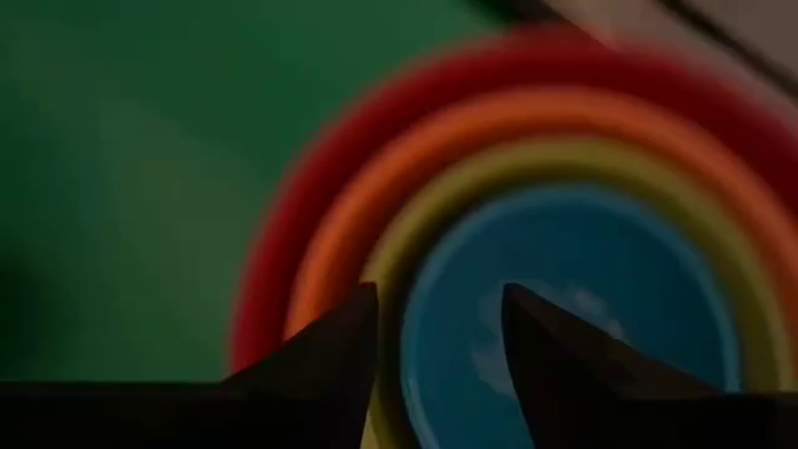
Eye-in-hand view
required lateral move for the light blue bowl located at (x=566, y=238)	Right
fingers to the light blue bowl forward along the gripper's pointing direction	8.6 centimetres
